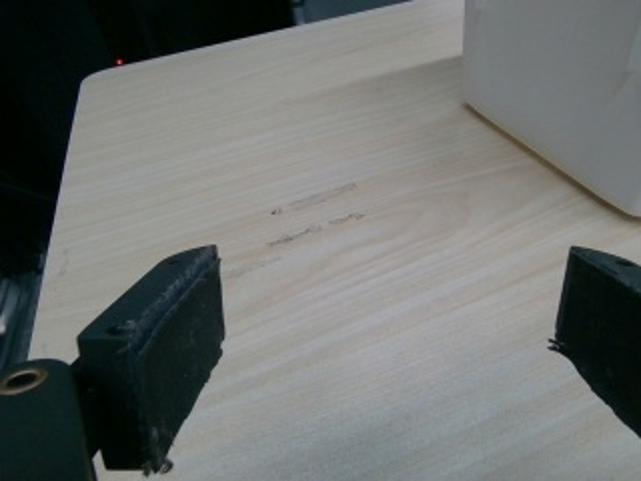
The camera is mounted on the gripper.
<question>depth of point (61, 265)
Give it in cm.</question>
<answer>24.7 centimetres</answer>
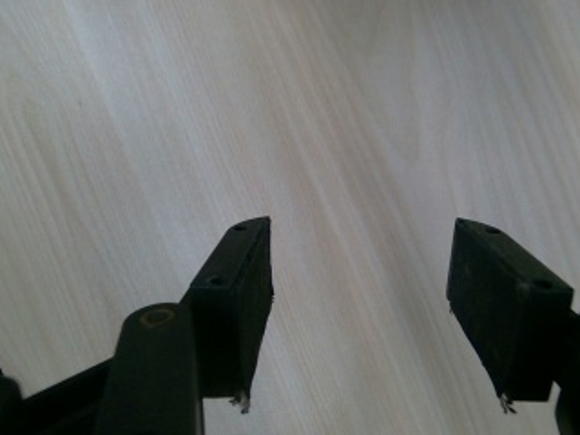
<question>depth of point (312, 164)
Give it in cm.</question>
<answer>19.3 centimetres</answer>
